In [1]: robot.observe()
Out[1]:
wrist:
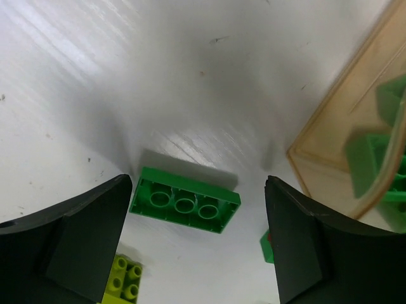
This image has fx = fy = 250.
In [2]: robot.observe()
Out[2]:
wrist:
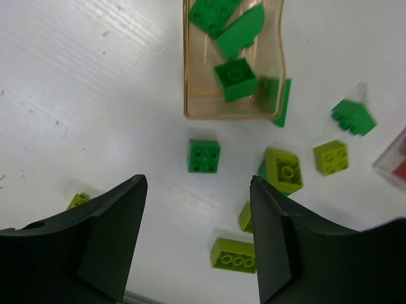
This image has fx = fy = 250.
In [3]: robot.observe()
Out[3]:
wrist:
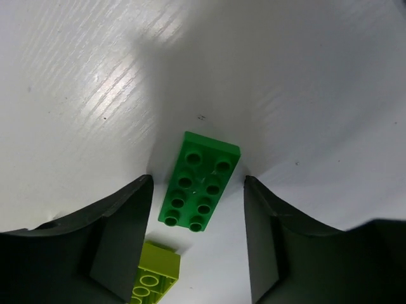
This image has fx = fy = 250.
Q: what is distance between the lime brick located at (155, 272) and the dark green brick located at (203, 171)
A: 8.2 centimeters
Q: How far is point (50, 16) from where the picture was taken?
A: 10.5 centimeters
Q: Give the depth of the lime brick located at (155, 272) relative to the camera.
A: 16.5 centimeters
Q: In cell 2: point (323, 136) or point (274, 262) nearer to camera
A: point (274, 262)
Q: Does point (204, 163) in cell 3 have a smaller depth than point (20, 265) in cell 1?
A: nope
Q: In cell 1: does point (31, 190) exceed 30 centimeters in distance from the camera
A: nope
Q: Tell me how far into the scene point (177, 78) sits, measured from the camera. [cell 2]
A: 24.6 centimeters
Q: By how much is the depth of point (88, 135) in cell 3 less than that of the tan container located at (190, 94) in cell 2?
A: 11.8 centimeters
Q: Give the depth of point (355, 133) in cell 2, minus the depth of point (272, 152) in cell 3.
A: 12.6 centimeters
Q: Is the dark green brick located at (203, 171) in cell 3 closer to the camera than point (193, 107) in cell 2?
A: yep
